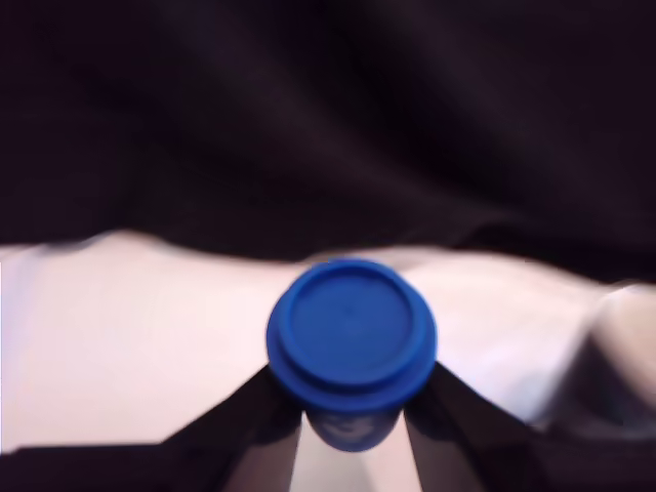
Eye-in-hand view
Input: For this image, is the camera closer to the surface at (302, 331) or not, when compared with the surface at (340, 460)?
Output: Yes
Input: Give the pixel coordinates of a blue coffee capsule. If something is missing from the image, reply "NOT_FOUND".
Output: (352, 337)
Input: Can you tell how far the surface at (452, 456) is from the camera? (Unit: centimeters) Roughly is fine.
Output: ~8cm
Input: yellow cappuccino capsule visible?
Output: No
